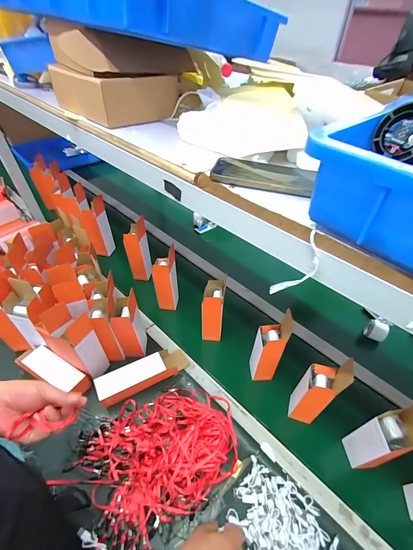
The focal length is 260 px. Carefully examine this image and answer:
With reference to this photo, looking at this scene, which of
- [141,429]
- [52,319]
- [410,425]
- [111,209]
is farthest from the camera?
[111,209]

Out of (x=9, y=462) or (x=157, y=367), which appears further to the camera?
(x=157, y=367)

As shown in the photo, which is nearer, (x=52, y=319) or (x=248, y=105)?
(x=248, y=105)

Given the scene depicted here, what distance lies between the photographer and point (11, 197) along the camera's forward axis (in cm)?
141.4

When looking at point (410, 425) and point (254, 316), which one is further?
point (254, 316)

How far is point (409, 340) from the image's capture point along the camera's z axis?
777mm

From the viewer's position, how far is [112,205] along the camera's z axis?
1.424m

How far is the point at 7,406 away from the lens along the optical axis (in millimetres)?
360

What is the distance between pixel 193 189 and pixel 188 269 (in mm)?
722

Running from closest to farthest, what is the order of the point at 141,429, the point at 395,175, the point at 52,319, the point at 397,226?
the point at 395,175
the point at 397,226
the point at 141,429
the point at 52,319

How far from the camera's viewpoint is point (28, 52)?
681mm

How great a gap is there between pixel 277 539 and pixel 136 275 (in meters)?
0.848

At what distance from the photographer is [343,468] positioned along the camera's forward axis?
59.5cm

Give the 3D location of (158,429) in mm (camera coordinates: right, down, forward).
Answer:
(-112, 368, 586)

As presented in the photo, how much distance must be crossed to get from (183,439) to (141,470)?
102 mm

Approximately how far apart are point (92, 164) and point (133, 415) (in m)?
1.592

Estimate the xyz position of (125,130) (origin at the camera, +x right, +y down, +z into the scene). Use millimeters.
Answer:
(-148, -259, 525)

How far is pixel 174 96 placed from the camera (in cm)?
55.1

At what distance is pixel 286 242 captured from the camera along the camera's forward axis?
0.315 meters

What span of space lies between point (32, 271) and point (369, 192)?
0.805 m

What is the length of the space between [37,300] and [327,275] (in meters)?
0.682

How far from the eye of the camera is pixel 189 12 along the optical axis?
44.5 cm

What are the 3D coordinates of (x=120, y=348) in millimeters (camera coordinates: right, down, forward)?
(-236, 210, 714)
